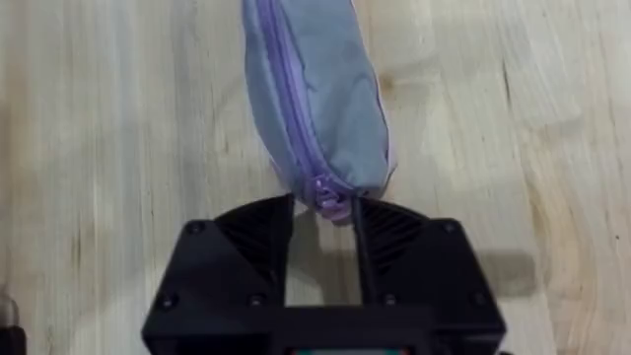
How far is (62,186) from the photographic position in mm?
289

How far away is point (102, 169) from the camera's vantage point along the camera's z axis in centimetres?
28.7

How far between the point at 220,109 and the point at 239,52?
0.158 feet

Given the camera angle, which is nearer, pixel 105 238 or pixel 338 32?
pixel 338 32

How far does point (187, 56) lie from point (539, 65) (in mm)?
267

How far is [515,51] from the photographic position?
261 millimetres

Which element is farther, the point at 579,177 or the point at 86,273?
the point at 86,273

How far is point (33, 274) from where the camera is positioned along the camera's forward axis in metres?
0.28

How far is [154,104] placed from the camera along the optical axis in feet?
0.95

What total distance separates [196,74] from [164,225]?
121 millimetres

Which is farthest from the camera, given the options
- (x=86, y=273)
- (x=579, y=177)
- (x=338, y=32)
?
(x=86, y=273)

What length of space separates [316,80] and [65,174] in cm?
22.9

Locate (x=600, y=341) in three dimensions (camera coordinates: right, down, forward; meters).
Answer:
(0.183, 0.110, 0.234)

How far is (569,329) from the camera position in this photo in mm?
237

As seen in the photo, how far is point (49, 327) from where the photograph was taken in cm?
27.7

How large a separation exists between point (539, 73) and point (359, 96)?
142 mm

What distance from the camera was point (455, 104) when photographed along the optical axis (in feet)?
0.86

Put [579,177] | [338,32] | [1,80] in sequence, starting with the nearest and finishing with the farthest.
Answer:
1. [338,32]
2. [579,177]
3. [1,80]

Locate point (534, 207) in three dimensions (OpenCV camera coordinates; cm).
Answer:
(14.8, 2.4, 24.8)

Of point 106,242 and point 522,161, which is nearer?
point 522,161

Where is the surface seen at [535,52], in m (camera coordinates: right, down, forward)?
(0.156, -0.087, 0.260)

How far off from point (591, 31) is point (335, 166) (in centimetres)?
21.7

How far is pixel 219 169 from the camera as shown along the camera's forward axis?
27.6 cm
